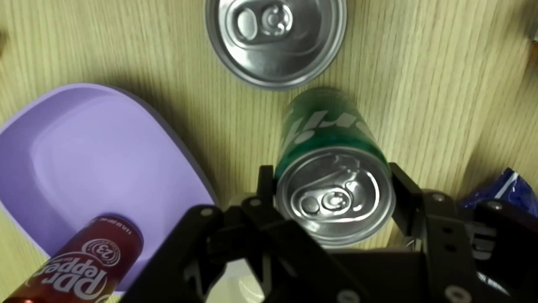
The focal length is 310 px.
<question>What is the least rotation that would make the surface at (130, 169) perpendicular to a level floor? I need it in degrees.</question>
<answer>89 degrees</answer>
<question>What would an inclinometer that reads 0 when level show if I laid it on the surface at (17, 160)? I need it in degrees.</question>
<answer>65 degrees</answer>
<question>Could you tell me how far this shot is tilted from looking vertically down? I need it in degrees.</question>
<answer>25 degrees</answer>
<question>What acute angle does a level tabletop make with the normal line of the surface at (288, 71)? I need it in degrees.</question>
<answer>86 degrees</answer>
